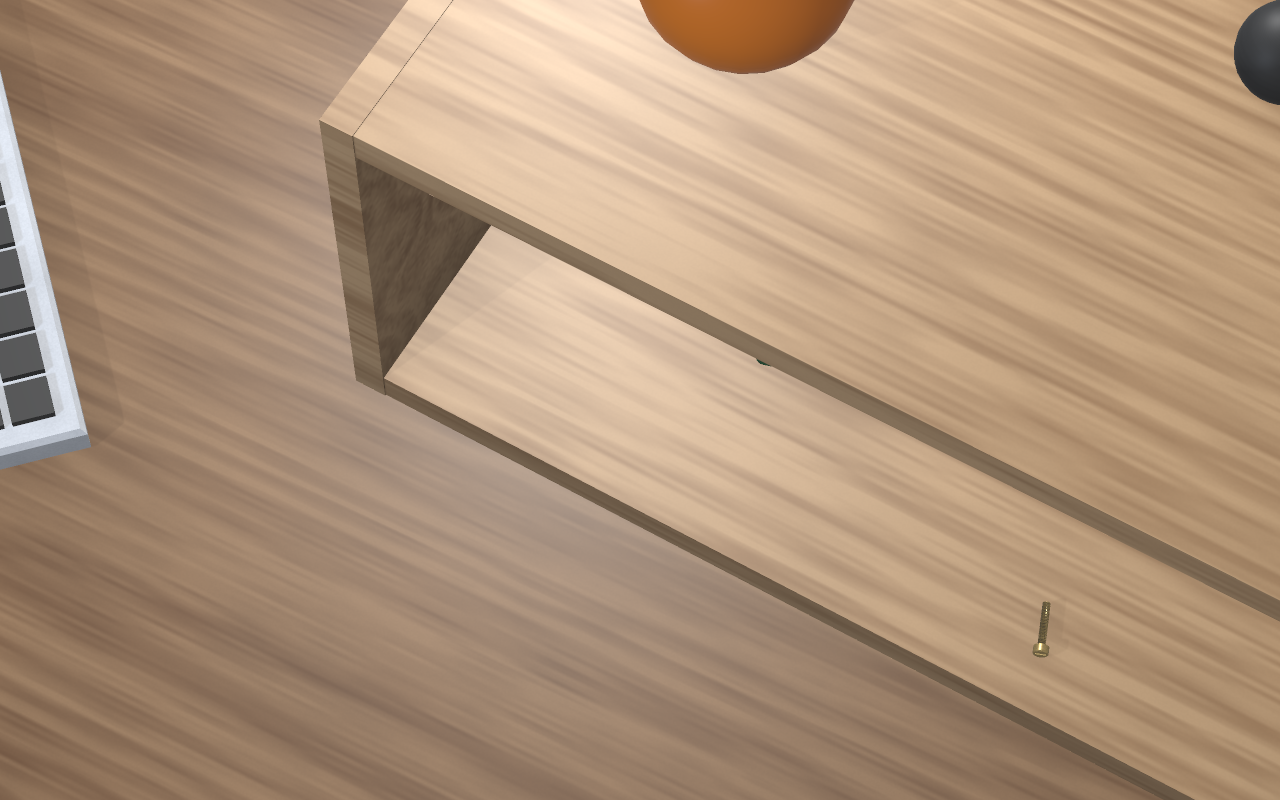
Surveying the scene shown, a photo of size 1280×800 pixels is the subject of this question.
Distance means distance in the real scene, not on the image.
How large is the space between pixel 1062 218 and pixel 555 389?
9.26 inches

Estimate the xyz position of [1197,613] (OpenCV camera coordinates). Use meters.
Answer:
(0.199, 0.076, 1.189)

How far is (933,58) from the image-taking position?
1.104 meters

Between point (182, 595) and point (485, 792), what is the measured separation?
0.135 metres

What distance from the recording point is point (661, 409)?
1.227 metres

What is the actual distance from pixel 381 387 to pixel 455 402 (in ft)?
0.101

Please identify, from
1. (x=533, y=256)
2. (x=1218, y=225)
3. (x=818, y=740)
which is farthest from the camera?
(x=533, y=256)

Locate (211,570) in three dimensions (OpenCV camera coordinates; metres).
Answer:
(-0.156, 0.062, 1.208)

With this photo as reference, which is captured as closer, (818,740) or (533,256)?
(818,740)

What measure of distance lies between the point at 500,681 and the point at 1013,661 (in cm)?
18.2

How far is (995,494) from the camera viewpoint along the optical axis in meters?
1.211

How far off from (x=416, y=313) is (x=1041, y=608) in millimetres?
254

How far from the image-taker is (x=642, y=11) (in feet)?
3.650

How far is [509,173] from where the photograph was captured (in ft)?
3.549

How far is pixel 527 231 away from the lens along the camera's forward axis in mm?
1077

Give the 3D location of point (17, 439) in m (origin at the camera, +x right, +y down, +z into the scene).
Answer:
(-0.228, 0.014, 1.218)

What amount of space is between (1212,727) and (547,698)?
0.769 ft

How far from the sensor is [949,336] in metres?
1.054

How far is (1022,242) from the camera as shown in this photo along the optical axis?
107.0 cm

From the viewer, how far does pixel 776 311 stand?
1.058 m

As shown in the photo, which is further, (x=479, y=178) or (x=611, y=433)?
(x=611, y=433)

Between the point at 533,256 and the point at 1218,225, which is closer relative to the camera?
the point at 1218,225

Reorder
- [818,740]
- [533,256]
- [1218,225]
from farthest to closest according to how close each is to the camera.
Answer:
[533,256], [818,740], [1218,225]
